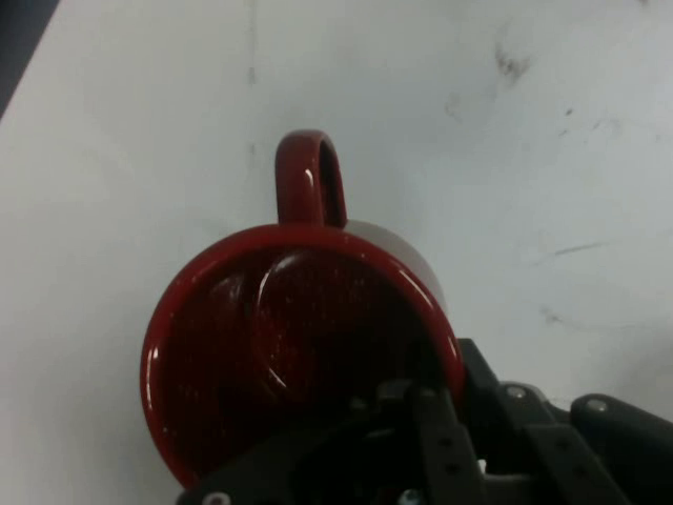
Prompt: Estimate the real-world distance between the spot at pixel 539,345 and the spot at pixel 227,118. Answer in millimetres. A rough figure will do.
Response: 211 millimeters

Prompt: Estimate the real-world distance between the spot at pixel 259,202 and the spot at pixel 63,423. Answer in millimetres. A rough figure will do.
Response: 176 millimeters

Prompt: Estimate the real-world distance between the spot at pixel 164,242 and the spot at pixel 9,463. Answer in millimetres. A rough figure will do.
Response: 165 millimeters

